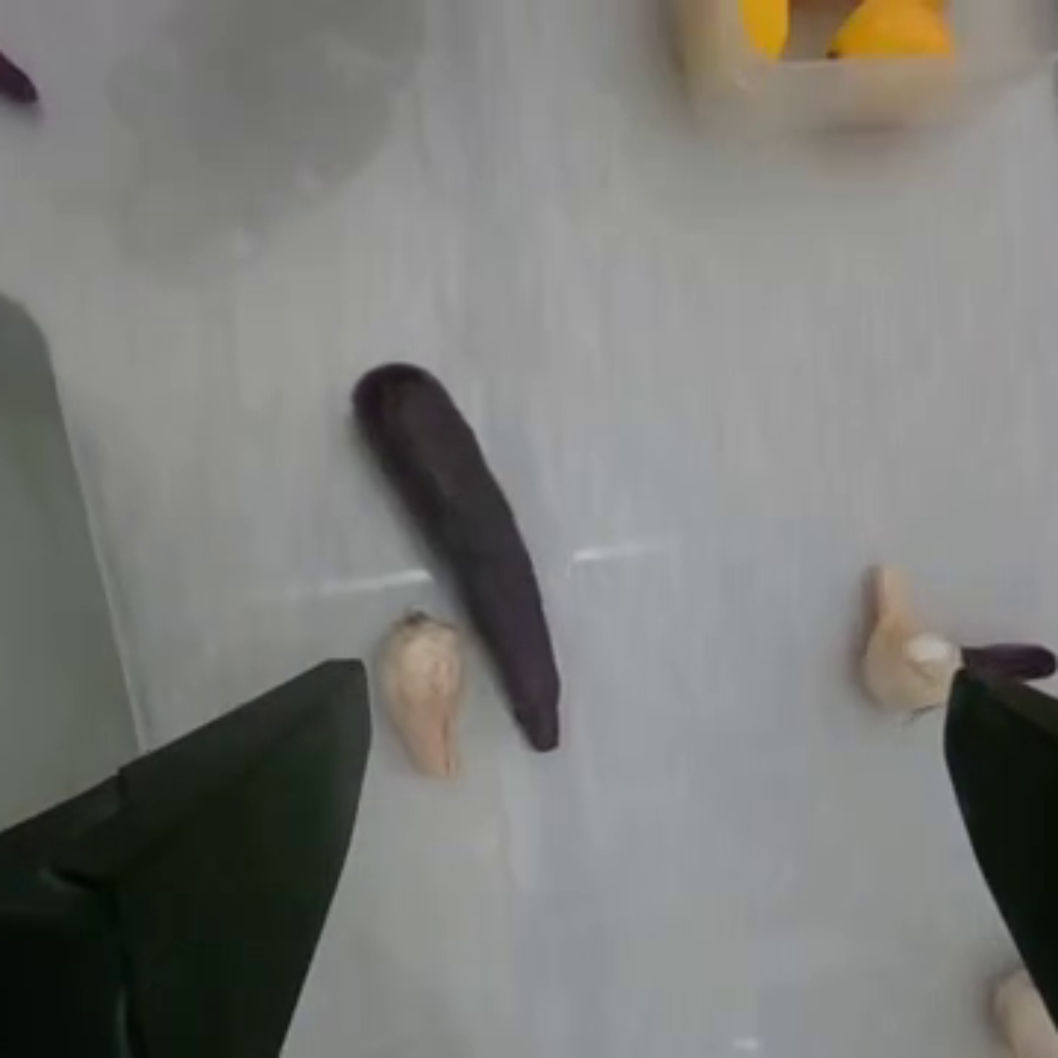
> The gripper's maximum opening is 68 mm. Is the dark purple eggplant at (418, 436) too wide to go between the fingers?
no
> In image coordinates, must the garlic bulb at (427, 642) move up or down to reach the dark purple eggplant?
up
